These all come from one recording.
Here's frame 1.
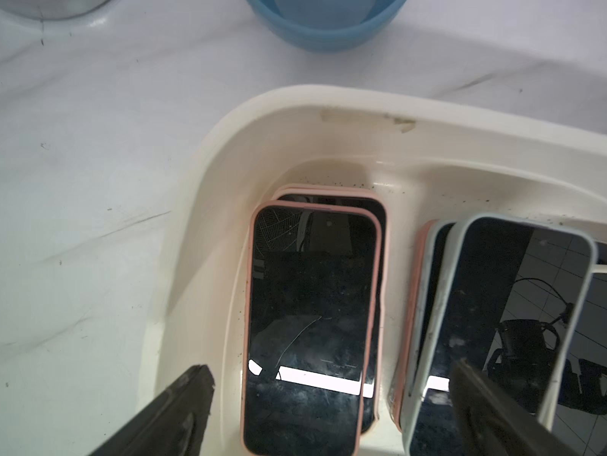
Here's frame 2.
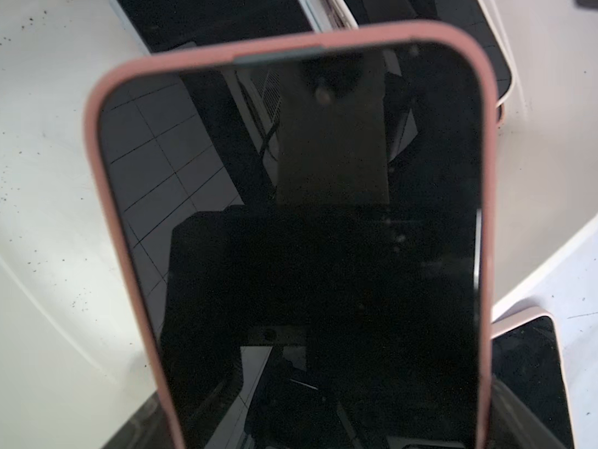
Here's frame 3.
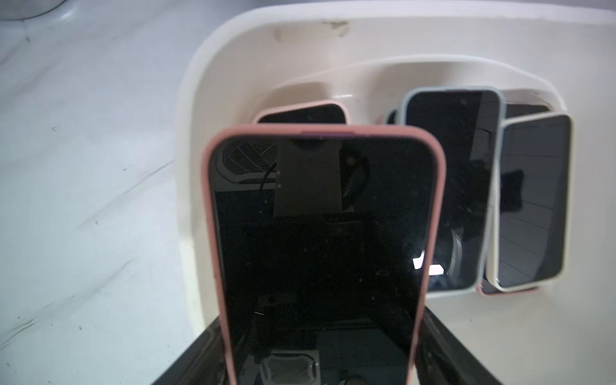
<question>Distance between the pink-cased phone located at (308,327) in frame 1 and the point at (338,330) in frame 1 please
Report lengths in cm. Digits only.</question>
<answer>1.8</answer>
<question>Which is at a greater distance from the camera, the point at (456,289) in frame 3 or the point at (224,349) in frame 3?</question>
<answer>point at (456,289) in frame 3</answer>
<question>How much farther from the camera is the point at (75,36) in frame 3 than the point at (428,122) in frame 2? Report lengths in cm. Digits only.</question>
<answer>10.4</answer>
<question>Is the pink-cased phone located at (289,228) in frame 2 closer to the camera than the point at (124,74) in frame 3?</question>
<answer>yes</answer>
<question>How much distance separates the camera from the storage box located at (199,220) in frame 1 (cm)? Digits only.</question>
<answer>11.9</answer>
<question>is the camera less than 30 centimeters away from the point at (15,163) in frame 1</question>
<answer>yes</answer>
